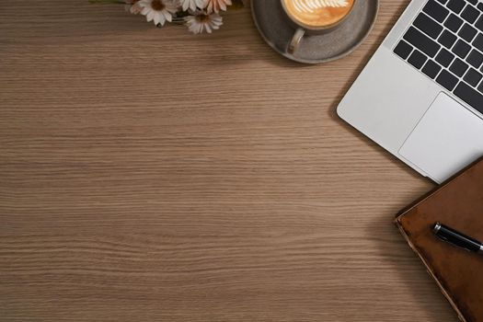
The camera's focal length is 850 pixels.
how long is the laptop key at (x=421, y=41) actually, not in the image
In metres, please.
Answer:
0.040
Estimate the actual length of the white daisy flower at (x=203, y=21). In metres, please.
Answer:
0.039
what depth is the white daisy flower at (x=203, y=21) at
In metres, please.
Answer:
0.924
